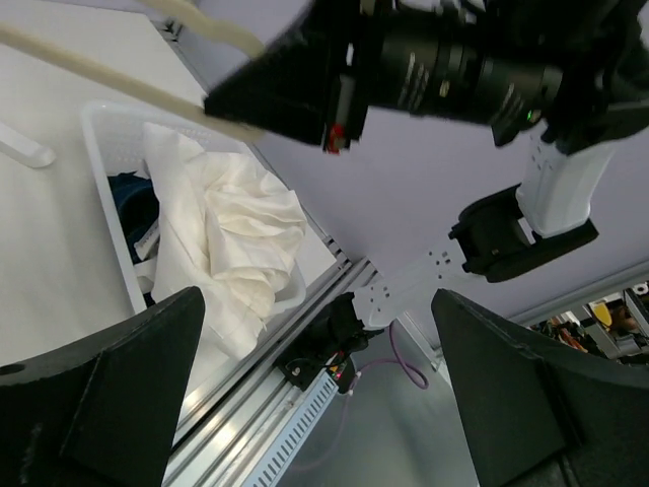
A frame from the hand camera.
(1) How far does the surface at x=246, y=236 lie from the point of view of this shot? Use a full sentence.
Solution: The camera's distance to the surface at x=246, y=236 comes out to 522 mm.
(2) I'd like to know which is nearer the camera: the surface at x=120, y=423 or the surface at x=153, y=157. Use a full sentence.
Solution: Of the surface at x=120, y=423 and the surface at x=153, y=157, nearest the camera position is the surface at x=120, y=423.
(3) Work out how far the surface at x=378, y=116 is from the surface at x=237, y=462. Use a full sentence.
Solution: The actual distance between the surface at x=378, y=116 and the surface at x=237, y=462 is close to 676 mm.
